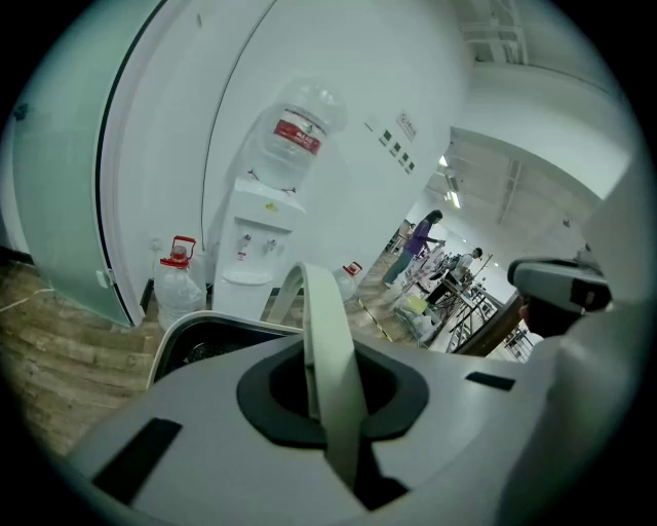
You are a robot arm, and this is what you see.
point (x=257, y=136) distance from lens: 42.9 cm
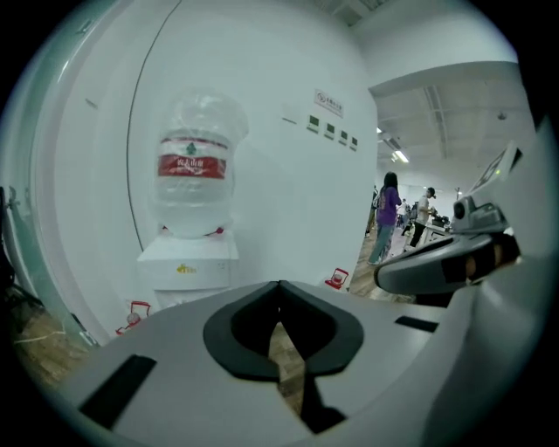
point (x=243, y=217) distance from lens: 60.1 cm
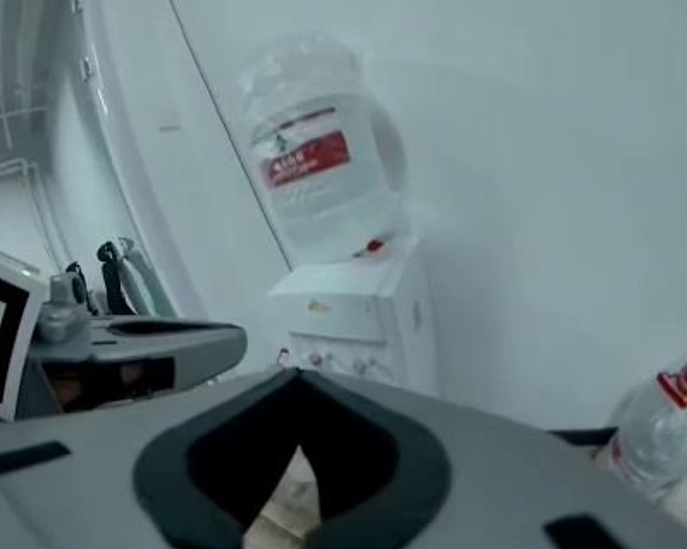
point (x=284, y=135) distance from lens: 38.9 cm
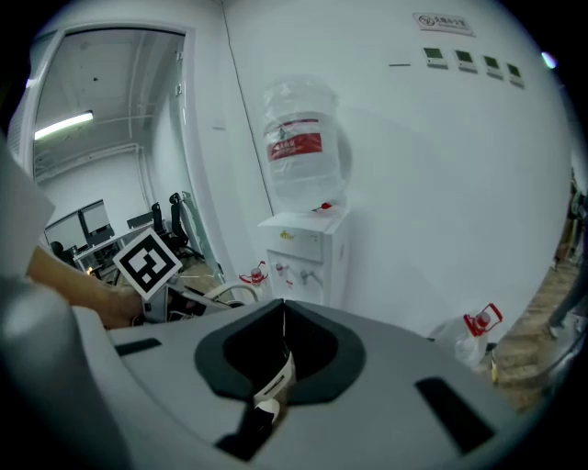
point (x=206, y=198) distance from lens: 73.5 cm
